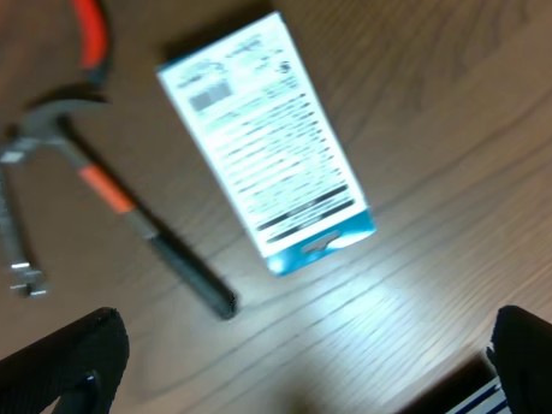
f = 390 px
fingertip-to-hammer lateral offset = Left 156 millimetres.
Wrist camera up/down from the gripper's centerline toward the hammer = Up.
